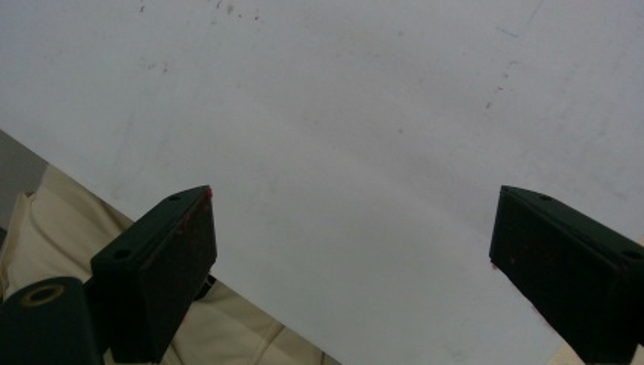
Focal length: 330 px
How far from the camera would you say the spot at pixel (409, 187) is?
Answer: Around 229 mm.
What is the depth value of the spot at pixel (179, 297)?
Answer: Around 76 mm.
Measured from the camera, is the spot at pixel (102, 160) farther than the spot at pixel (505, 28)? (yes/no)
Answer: Yes.
